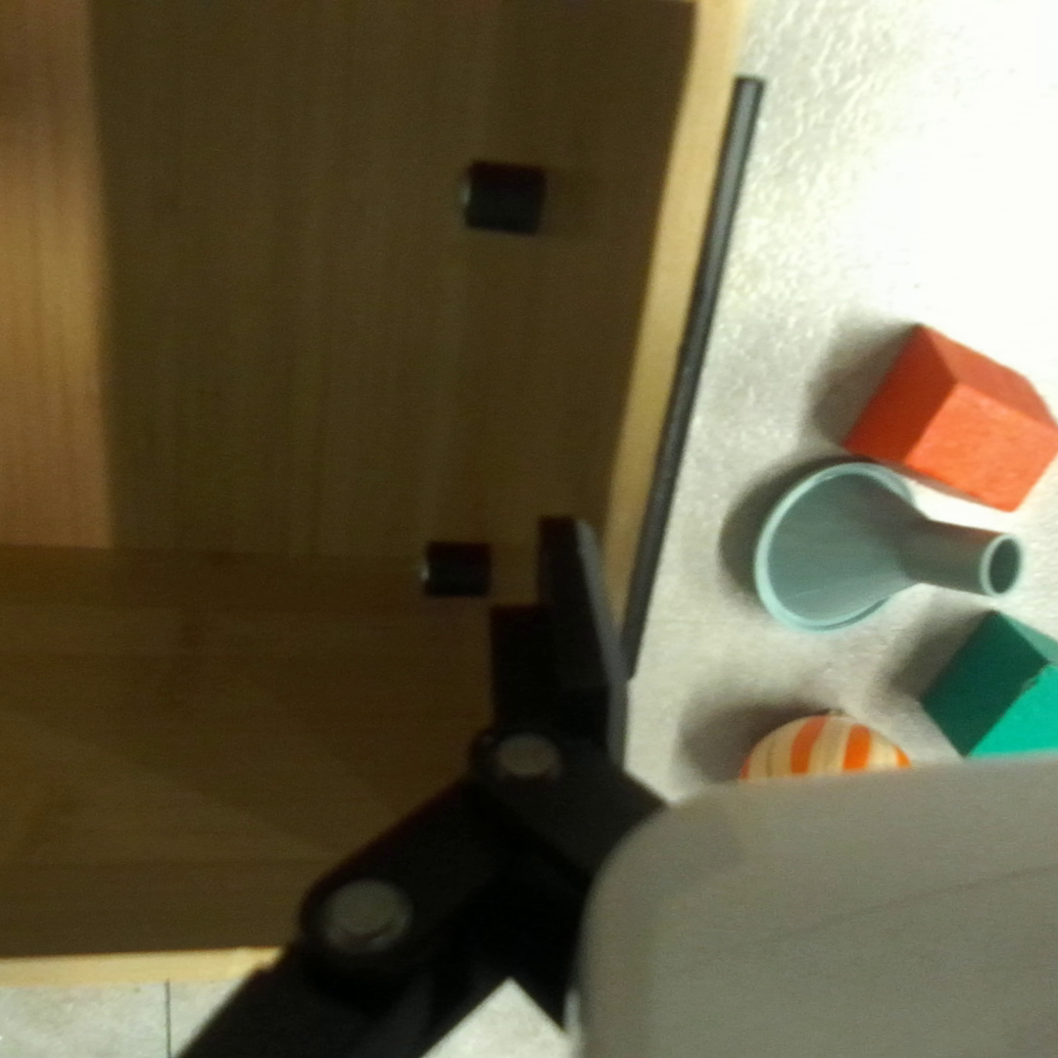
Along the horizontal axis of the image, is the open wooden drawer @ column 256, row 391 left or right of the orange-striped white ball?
Left.
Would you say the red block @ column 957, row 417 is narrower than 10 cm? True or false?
True.
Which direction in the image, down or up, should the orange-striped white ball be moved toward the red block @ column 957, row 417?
Up.
